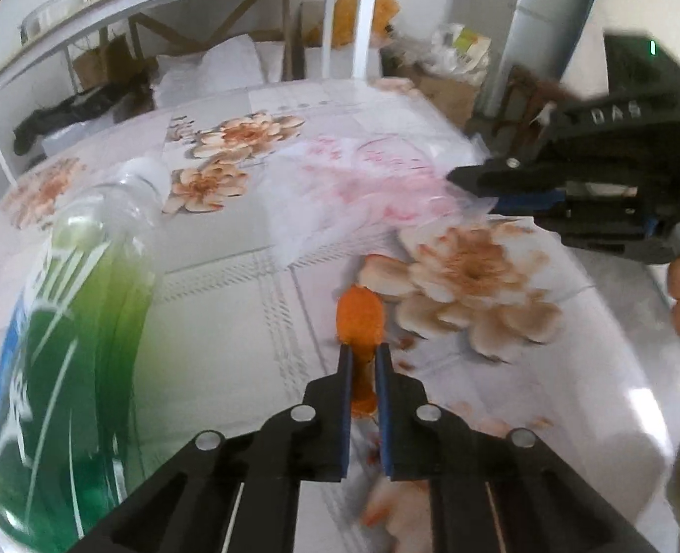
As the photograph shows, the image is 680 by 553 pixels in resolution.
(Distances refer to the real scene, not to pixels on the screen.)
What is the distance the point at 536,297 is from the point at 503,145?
145.4 cm

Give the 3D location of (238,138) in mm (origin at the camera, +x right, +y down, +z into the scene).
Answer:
(-98, -131, 259)

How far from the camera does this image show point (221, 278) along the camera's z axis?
162mm

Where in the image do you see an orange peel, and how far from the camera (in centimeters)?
[360,324], 12.1 centimeters

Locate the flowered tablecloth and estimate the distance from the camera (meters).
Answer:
[220,324], 0.145 meters

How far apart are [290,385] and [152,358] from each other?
0.073m

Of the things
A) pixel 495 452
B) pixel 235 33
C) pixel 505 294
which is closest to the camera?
pixel 495 452

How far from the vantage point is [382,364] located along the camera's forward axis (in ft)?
0.331

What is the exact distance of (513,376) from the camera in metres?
0.132

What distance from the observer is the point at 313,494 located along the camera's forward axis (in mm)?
100

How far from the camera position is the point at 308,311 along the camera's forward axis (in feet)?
0.500

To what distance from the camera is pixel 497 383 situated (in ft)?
0.427

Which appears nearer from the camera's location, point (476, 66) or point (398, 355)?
point (398, 355)

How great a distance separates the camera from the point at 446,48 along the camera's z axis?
3.355 feet

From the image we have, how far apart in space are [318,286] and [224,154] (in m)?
0.165

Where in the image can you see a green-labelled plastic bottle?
(67, 344)

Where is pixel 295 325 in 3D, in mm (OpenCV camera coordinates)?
(-22, 24, 147)

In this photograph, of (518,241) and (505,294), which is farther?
(518,241)

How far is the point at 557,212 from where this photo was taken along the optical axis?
0.431ft

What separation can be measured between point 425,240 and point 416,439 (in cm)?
13.9
